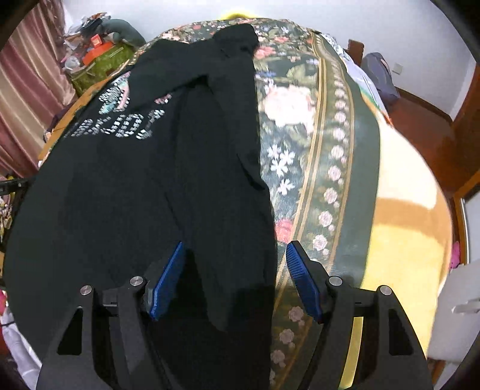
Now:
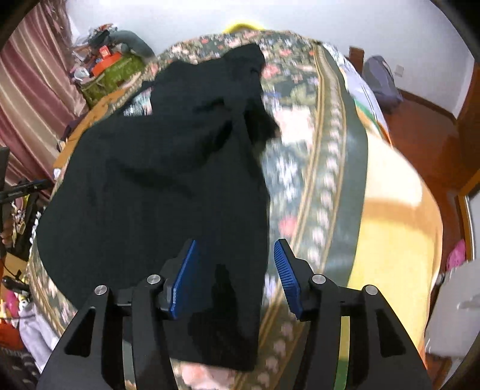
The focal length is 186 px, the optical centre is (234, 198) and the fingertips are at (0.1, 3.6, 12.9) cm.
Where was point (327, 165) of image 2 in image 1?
[332, 153]
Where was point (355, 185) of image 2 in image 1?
[365, 179]
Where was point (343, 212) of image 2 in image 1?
[351, 209]
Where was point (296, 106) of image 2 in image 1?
[293, 85]
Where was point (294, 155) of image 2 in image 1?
[291, 140]
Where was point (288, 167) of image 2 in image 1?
[282, 155]
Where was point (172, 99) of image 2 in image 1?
[152, 79]
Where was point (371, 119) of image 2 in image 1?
[377, 107]
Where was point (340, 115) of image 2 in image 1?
[346, 96]
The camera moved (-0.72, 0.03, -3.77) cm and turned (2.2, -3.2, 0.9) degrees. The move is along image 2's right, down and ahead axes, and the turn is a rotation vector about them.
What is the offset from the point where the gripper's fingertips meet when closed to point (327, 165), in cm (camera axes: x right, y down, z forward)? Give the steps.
In image 1: (332, 153)
Lens distortion: significant, but it mostly cancels in the depth
Without the rotation = (332, 153) rotated by (-2.2, 3.2, -0.9) degrees = (344, 158)
Parallax in x = 344 - 327 = 17 px
Pixels from centre = 344 - 234 = 110 px
Depth = (focal length * move right - pixels from centre * move ahead) / parallax = (186 * (-0.72) - 110 * (-3.77)) / 17 = (-133.92 - (-414.7)) / 17 = 280.78 / 17 = 16.5 cm
Right of the camera ~ 9.1 cm
Down from the camera ~ -3.3 cm
Offset = (right, down, depth) - fingertips = (9.1, -3.3, 16.5) - (0.1, 3.6, 12.9) = (9.0, -6.9, 3.6) cm
Between the fingers? no
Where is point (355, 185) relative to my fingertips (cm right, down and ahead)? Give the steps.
In image 1: (365, 179)
Lens distortion: too large to triangulate
Estimated depth ~ 15.1 cm
Right of the camera ~ 11.5 cm
Down from the camera ~ -1.3 cm
Offset = (right, down, depth) - fingertips = (11.5, -1.3, 15.1) - (0.1, 3.6, 12.9) = (11.4, -4.9, 2.2) cm
Between the fingers? no
